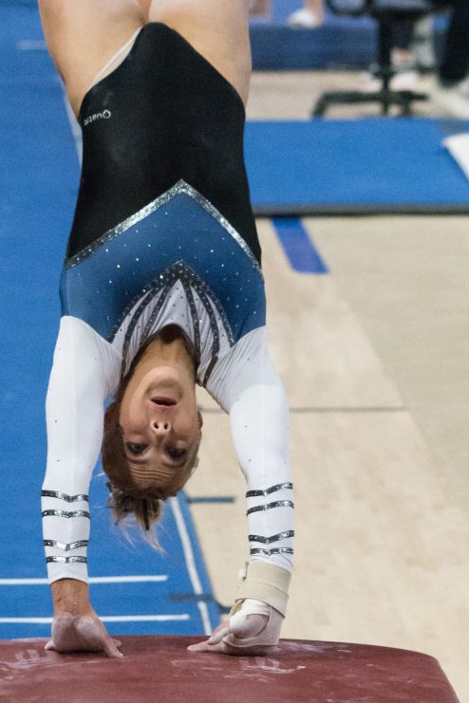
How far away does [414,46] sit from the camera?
62.2 ft

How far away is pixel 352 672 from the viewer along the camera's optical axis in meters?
5.48

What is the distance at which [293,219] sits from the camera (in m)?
14.2

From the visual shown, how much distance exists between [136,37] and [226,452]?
339 cm

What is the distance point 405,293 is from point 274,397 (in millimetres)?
6564

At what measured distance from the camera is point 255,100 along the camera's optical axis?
1782 centimetres

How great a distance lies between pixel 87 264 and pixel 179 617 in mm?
2116

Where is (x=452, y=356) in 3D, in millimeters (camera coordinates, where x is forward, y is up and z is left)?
(11761, -14, -645)

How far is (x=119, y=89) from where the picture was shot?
277 inches

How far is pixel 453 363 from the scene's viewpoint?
11.6 m

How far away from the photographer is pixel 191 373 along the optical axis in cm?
624

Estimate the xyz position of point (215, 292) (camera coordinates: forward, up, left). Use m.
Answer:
(6.41, 0.10, 0.03)

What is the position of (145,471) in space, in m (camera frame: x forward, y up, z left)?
(5.96, -0.18, 0.13)

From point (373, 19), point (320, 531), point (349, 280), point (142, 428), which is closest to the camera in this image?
point (142, 428)

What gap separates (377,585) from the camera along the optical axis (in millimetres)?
8863

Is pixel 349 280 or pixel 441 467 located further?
pixel 349 280

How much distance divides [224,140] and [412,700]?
6.26ft

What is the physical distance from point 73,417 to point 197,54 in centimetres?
141

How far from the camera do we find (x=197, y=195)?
21.7 ft

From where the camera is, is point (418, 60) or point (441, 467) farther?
point (418, 60)

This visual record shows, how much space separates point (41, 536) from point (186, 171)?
8.57 feet

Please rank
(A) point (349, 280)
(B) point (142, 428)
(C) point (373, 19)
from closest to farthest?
(B) point (142, 428), (A) point (349, 280), (C) point (373, 19)

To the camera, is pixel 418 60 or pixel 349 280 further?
pixel 418 60
